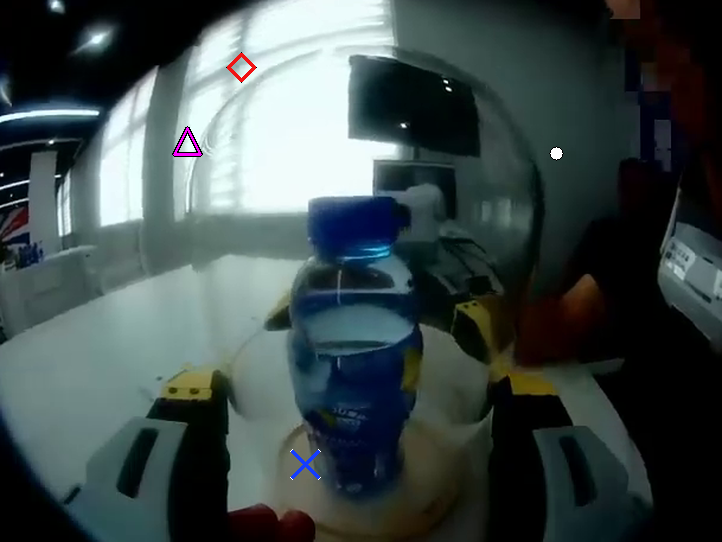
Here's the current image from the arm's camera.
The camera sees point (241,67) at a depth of 126 cm.
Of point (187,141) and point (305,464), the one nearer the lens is point (305,464).
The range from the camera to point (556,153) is 79 cm.
